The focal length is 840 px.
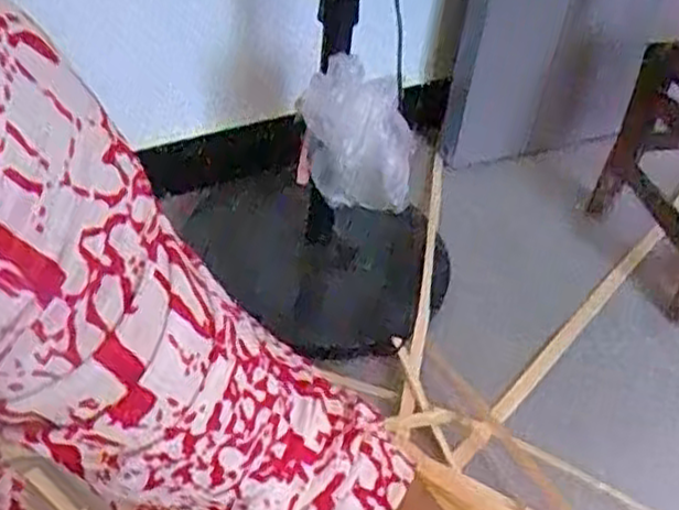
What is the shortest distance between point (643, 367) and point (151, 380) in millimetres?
1048

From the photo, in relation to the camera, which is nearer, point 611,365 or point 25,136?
point 25,136

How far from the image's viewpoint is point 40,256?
8.94 inches

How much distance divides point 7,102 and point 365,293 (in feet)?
3.337

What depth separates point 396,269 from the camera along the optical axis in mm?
1136

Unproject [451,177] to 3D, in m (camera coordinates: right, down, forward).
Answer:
(0.221, -0.152, 1.654)

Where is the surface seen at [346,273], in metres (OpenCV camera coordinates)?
(0.011, 0.027, 1.221)

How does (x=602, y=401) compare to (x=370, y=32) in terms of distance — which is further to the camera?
(x=602, y=401)

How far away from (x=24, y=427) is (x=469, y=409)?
0.803 meters

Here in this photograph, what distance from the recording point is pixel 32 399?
25.2 cm

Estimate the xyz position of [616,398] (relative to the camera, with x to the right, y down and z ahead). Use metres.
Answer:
(0.397, 0.205, 1.192)

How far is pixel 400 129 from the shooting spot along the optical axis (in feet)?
3.241

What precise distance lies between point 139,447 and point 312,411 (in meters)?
0.071

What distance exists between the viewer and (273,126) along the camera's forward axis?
4.011 ft

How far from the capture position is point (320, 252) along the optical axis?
1244mm

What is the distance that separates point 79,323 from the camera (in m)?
0.241

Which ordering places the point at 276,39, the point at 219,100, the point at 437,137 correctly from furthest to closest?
the point at 437,137, the point at 219,100, the point at 276,39

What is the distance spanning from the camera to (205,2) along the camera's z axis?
119.5cm

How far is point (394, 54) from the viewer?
1.046 metres

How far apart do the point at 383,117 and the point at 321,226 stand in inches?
9.74

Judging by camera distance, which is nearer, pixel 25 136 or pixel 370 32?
pixel 25 136

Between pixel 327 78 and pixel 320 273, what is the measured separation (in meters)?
0.359

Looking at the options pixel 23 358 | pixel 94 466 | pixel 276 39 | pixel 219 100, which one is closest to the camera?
pixel 23 358
